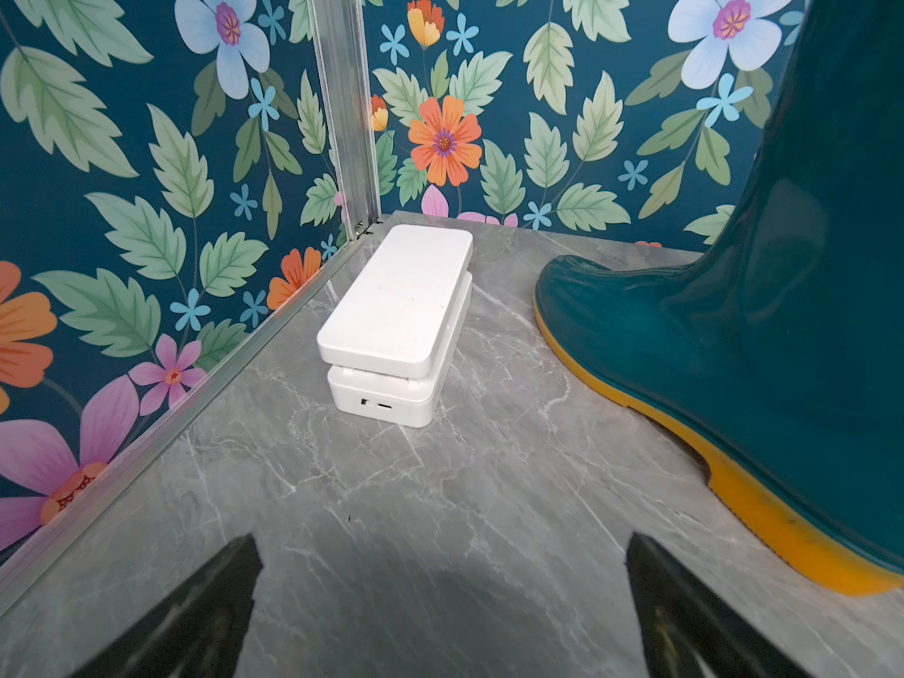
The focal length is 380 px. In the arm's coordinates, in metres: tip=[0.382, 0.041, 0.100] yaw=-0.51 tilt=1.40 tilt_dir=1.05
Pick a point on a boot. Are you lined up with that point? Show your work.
Boot: pixel (815, 351)
Where the gripper would land, going straight down: (449, 671)
Gap right in the picture ≈ 0.148 m
Gap up in the picture ≈ 0.073 m
Picture right, in the arm's axes = (cos(yaw), sin(yaw)) = (cos(-0.51), sin(-0.51)) = (0.873, -0.488)
Picture up, in the arm's axes = (-sin(yaw), cos(yaw)) = (0.488, 0.873)
Move = gap right · picture right + gap up · picture up = 0.148 · (0.873, -0.488) + 0.073 · (0.488, 0.873) = (0.165, -0.008) m
Goal = tip + move = (0.382, 0.041) + (0.165, -0.008) = (0.547, 0.033) m
Distance to move = √(0.165² + (-0.008)²) = 0.165 m
Lined up (within 0.02 m)? 0.165 ≥ 0.02, so no
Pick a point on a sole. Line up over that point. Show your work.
Sole: pixel (808, 549)
Where the gripper would land, going straight down: (449, 671)
Gap right in the picture ≈ 0.158 m
Gap up in the picture ≈ 0.035 m
Picture right, in the arm's axes = (cos(yaw), sin(yaw)) = (cos(-0.51), sin(-0.51)) = (0.873, -0.488)
Picture up, in the arm's axes = (-sin(yaw), cos(yaw)) = (0.488, 0.873)
Move = gap right · picture right + gap up · picture up = 0.158 · (0.873, -0.488) + 0.035 · (0.488, 0.873) = (0.155, -0.047) m
Goal = tip + move = (0.382, 0.041) + (0.155, -0.047) = (0.537, -0.006) m
Distance to move = √(0.155² + (-0.047)²) = 0.162 m
Lined up before moving (within 0.02 m)? 0.162 ≥ 0.02, so no
